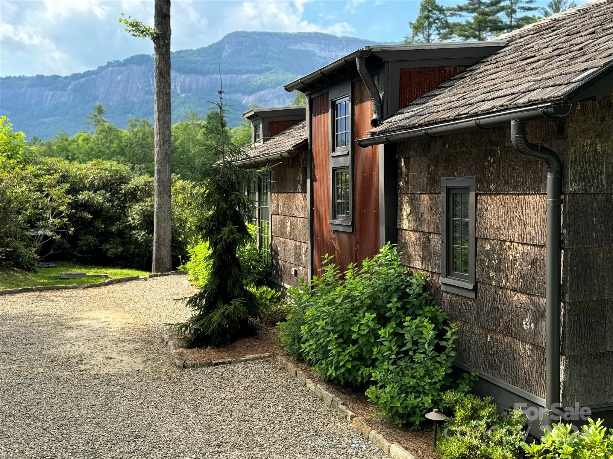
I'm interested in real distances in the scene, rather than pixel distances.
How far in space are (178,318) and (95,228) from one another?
1077 centimetres

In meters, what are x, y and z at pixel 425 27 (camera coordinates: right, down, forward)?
(11.19, -19.12, 49.53)

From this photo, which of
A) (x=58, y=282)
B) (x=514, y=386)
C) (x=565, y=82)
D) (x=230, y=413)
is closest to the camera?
(x=565, y=82)

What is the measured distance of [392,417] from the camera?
5590 mm

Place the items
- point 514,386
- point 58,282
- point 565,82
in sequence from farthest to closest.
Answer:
point 58,282 → point 514,386 → point 565,82

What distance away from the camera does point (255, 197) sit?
1415cm

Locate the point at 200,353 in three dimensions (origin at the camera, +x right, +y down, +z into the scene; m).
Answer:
(-1.72, 2.02, 8.54)

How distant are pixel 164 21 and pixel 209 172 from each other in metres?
10.7

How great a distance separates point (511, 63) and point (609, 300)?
3238 millimetres

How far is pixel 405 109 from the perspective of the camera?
281 inches

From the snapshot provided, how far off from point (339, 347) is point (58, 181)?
17.9 meters

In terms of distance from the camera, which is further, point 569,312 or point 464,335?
point 464,335

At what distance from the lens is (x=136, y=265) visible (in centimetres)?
2062

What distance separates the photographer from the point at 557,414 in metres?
4.59

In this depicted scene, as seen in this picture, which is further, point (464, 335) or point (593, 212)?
point (464, 335)

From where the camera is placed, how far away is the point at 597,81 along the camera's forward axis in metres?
4.18

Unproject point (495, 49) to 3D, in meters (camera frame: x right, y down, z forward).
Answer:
(2.75, -2.62, 7.63)

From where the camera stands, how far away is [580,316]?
4578 millimetres

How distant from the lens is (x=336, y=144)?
9.12 metres

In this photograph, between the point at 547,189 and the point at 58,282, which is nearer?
the point at 547,189

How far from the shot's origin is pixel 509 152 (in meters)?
5.14

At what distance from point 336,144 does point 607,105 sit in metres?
4.98

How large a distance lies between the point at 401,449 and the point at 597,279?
2338 mm
